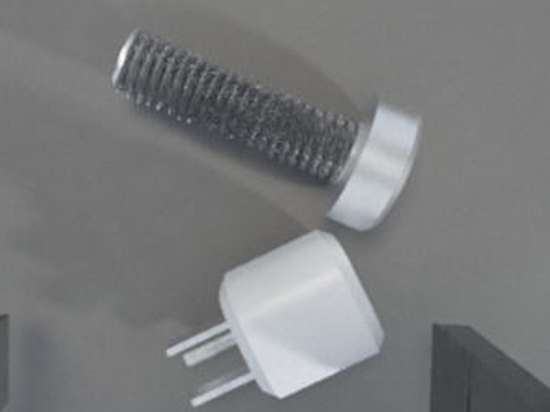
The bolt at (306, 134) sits 0.149 m from the camera.
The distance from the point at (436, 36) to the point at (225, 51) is 0.052 m.
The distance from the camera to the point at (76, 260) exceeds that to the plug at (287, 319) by 0.025 m.
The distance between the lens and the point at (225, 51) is 0.167 m.
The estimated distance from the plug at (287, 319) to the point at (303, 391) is 0.039 m.
